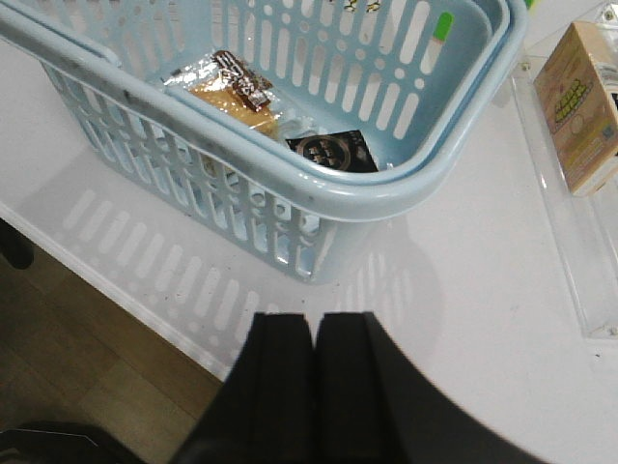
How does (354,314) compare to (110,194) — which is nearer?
(354,314)

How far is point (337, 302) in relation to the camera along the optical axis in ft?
1.28

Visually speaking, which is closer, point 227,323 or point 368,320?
point 368,320

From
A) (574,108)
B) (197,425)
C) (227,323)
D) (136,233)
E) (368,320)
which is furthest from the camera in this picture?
(574,108)

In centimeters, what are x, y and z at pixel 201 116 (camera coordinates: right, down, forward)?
(-5.1, -5.1, 23.2)

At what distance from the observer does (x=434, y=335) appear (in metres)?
0.39

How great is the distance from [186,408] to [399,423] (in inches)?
44.18

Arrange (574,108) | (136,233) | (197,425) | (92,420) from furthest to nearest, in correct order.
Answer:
(92,420)
(574,108)
(136,233)
(197,425)

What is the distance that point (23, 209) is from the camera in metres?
0.41

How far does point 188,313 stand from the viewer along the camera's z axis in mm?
374

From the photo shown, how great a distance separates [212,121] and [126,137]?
14.5 centimetres

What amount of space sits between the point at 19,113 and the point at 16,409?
0.86 metres

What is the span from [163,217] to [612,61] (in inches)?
17.08

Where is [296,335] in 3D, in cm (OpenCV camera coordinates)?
(-0.2, 2.4, 10.0)

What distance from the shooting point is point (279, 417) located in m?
0.08

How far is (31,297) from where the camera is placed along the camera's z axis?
1.18 m

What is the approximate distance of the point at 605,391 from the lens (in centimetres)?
37.4

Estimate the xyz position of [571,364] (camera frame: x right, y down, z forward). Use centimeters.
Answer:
(21.2, 11.5, 38.3)

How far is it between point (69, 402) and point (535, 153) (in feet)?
3.48

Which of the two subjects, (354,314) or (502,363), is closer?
(354,314)

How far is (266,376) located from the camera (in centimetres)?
8.7

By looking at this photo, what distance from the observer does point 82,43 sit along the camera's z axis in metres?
0.25

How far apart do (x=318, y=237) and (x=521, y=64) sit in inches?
15.57
